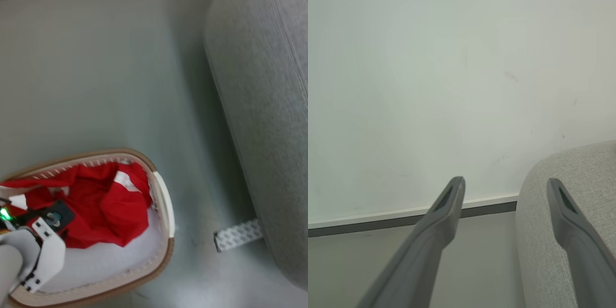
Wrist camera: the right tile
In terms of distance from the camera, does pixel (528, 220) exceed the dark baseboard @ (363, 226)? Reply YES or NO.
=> NO.
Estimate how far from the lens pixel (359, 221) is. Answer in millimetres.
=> 776
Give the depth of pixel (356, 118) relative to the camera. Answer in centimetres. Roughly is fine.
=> 62
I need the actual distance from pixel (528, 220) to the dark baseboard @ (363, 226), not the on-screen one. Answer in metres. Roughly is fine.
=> 0.70
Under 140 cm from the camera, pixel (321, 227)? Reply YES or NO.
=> YES.
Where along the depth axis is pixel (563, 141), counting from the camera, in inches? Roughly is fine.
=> 22
